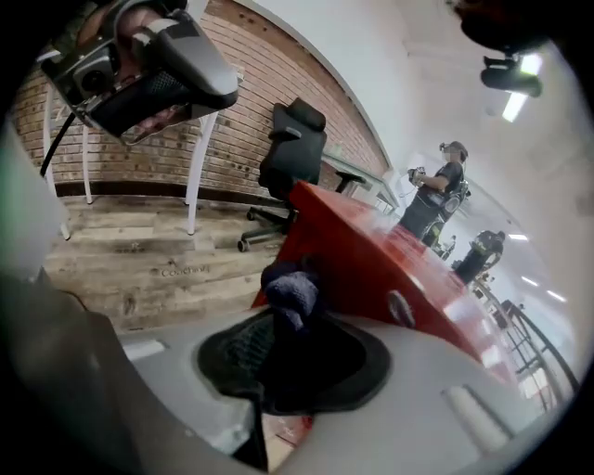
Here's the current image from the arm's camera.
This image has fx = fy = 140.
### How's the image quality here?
A bit soft and hazy, with strong fisheye distortion and dark corners.

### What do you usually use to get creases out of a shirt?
A clothes iron

### How far do you reckon the surface at (216, 161) is from the surface at (273, 198)?
Roughly 68.4 centimeters in a straight line.

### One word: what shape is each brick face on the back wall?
Rectangular

### dist the dark blue cloth at (290, 289) to the surface at (292, 324)?
Close to 2.4 centimeters.

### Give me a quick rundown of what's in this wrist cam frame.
Fisheye view of an indoor room with a glossy red surface in the middle and a bunched dark cloth near the grey gripper. Behind it are a black office chair, a brick wall and a wood-look floor. A couple of people in dark clothes stand on the right, and a hand holding a grey and black device is at the top left.

### How far is it from the surface at (335, 123) over to the surface at (363, 122)?
The distance is about 52.7 centimeters.

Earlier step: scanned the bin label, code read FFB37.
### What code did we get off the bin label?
FFB37

### The dark blue cloth at (290, 289) or the surface at (332, 142), which one's closer?
That's the dark blue cloth at (290, 289).

